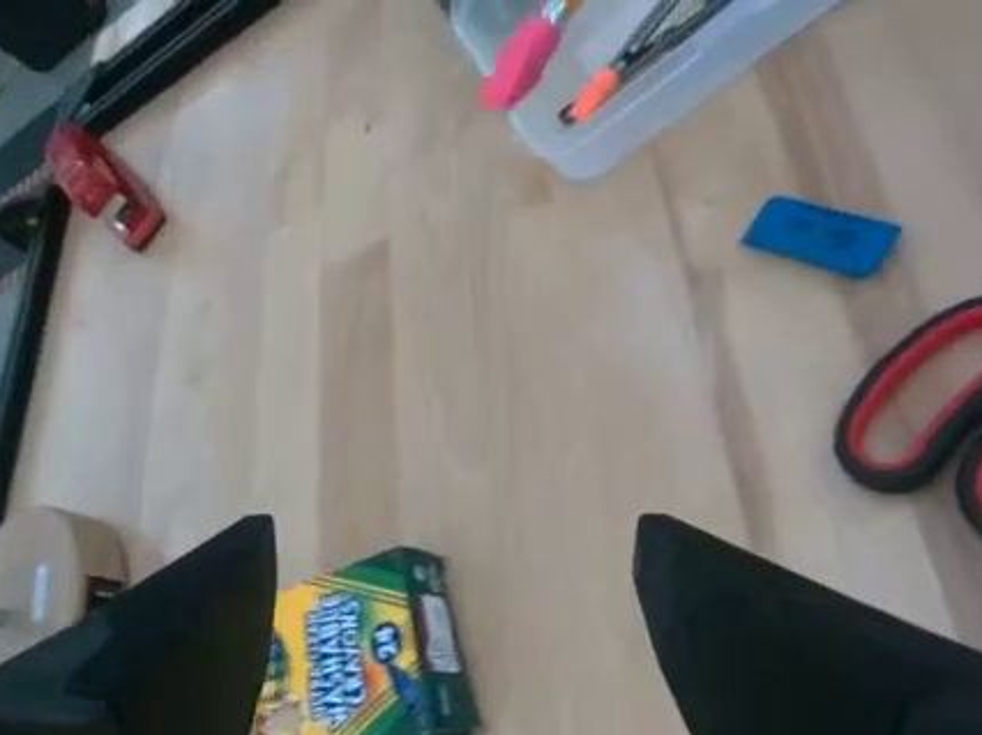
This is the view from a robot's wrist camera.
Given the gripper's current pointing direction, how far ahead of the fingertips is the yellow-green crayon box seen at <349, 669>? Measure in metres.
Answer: 0.143 metres
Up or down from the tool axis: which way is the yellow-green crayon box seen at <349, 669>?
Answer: down
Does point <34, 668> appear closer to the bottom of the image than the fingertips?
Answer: yes
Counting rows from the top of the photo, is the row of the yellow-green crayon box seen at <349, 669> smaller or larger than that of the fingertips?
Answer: larger
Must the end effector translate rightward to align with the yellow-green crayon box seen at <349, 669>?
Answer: no
